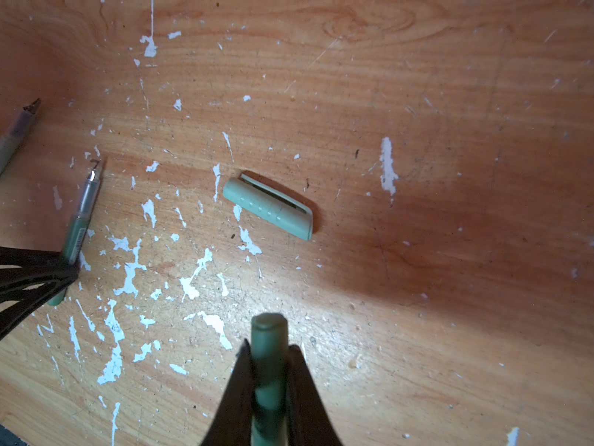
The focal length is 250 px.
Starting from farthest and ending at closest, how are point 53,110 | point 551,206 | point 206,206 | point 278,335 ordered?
point 53,110
point 206,206
point 551,206
point 278,335

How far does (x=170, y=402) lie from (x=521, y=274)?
0.23 metres

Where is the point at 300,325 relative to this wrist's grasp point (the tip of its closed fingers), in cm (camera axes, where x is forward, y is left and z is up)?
(6.0, -1.3, -1.0)

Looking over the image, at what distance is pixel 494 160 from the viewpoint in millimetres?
130

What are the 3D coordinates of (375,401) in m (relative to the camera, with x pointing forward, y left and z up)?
(0.149, -0.043, -0.094)

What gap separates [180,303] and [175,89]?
13.9 centimetres

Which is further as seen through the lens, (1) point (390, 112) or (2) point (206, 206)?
(2) point (206, 206)

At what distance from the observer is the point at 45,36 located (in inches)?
7.02

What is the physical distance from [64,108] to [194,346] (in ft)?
0.67

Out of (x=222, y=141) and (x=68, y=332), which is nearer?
(x=222, y=141)

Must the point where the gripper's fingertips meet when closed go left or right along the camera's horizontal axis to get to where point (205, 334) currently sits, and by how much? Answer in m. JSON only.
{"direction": "left", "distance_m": 0.052}

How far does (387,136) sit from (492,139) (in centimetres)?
4.6

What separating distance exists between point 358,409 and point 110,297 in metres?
0.19

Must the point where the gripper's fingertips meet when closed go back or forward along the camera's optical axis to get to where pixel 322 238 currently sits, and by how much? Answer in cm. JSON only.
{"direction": "forward", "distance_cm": 5.3}

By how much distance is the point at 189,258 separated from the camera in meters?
0.17

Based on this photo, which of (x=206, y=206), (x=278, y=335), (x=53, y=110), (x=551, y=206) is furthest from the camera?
(x=53, y=110)

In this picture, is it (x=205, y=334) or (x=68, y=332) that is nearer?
(x=205, y=334)

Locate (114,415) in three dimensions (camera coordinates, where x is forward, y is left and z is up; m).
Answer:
(0.192, 0.149, -0.147)

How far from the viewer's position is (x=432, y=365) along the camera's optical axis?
142 millimetres

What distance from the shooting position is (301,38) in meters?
0.14

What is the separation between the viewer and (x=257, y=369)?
0.08m

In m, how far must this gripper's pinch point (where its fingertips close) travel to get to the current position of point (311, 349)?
0.07

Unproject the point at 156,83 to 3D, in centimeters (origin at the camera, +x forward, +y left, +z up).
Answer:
(16.1, 9.8, 9.1)

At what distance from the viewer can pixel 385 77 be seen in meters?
0.14

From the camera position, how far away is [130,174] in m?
0.17

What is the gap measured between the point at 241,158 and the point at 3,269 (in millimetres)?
170

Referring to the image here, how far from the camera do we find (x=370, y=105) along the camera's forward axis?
0.14 metres
